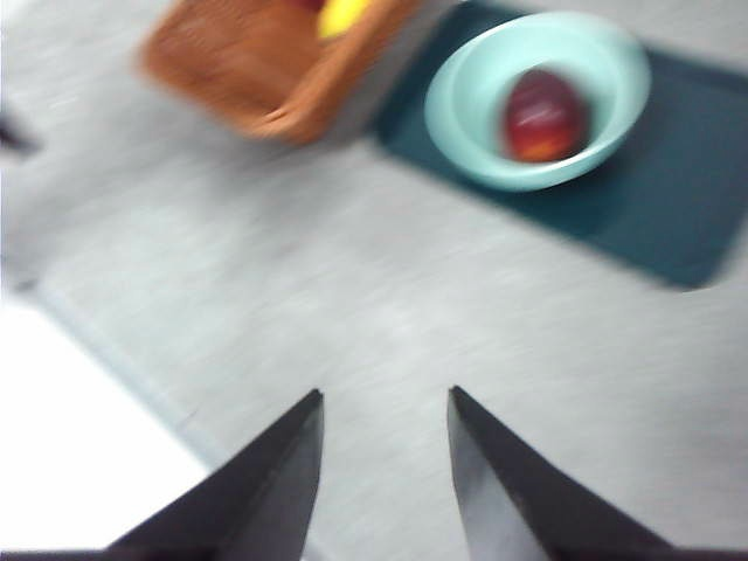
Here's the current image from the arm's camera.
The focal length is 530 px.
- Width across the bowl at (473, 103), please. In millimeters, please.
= 160
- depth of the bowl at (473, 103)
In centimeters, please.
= 37.1
